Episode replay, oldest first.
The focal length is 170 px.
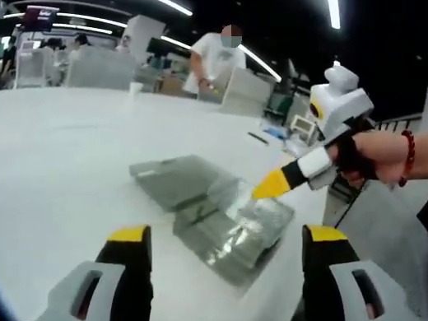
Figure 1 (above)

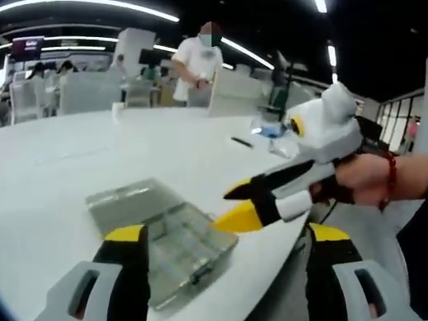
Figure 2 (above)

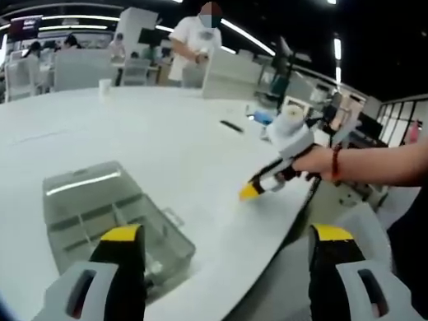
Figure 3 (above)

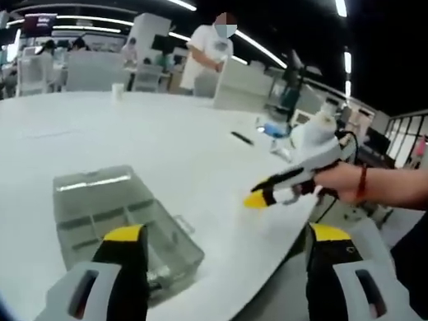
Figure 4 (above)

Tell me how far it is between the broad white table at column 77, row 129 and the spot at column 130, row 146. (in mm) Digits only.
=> 210
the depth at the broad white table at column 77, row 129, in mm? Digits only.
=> 422
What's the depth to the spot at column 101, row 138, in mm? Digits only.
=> 428
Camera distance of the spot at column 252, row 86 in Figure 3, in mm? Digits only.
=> 1482
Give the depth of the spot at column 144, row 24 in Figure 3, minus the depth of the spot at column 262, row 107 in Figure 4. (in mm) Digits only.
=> 2203
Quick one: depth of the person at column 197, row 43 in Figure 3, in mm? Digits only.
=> 1314
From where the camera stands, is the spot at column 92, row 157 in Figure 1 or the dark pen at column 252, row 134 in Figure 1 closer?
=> spot at column 92, row 157 in Figure 1
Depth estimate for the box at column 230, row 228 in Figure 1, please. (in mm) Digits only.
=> 260
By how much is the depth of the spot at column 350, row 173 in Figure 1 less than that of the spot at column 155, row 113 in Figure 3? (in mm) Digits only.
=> 499
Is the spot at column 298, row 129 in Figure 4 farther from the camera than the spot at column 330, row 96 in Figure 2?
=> Yes
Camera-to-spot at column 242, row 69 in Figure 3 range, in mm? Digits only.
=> 1257
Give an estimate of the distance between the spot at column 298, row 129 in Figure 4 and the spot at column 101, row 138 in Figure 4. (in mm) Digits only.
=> 491
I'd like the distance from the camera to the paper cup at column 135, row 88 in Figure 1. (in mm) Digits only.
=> 803
